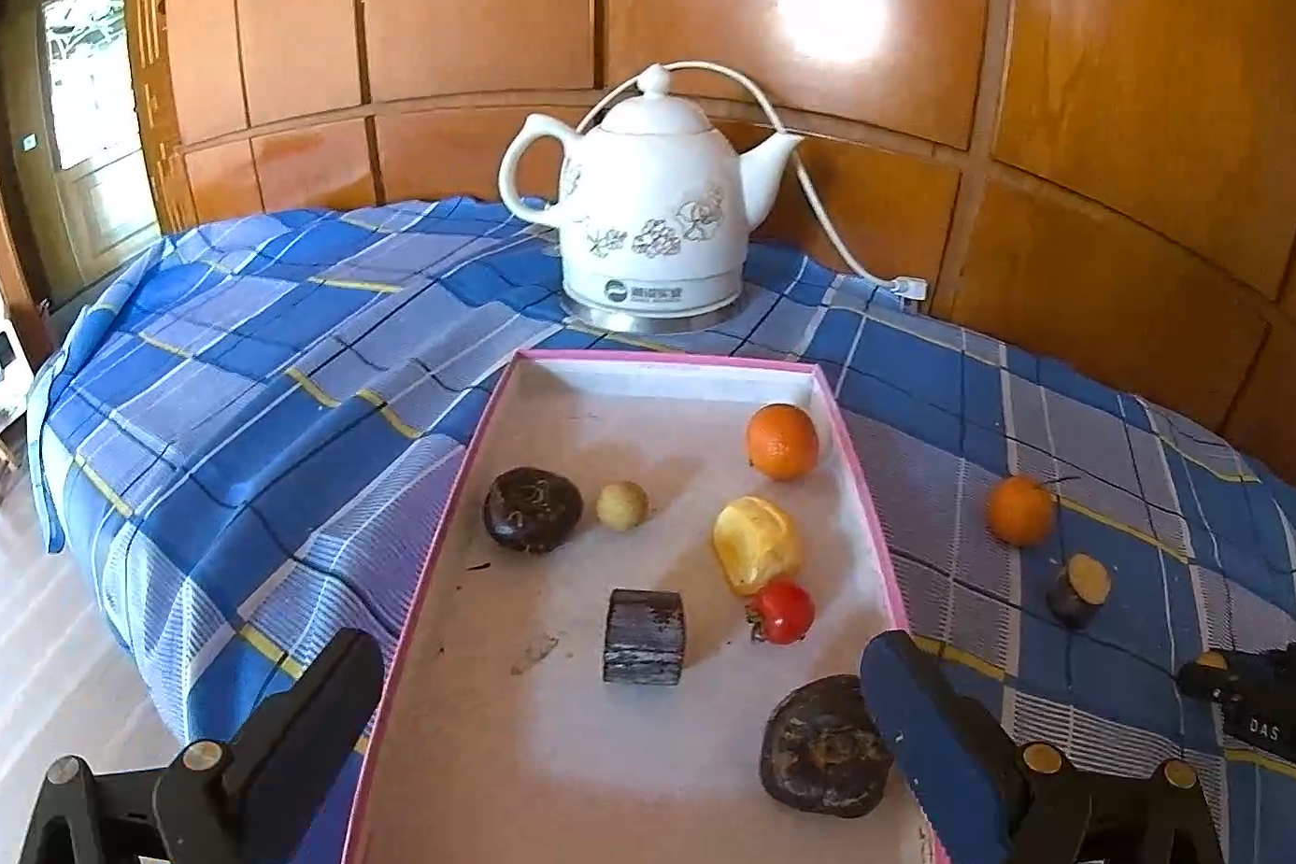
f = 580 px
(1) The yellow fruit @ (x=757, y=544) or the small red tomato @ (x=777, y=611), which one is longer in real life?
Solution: The yellow fruit.
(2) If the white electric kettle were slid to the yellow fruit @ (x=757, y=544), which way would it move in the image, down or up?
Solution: Down.
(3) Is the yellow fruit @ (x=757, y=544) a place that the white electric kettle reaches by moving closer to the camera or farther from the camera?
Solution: Closer.
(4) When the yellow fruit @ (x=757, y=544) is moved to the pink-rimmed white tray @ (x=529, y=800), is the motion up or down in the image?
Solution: Down.
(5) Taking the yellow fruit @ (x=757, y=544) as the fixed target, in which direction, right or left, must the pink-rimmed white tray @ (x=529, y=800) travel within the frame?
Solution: Right.
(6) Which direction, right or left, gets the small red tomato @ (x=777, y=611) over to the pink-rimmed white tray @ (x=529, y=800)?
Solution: Left.
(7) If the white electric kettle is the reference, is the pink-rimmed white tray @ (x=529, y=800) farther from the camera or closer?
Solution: Closer.
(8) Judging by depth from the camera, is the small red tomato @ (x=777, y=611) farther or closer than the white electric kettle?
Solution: Closer.
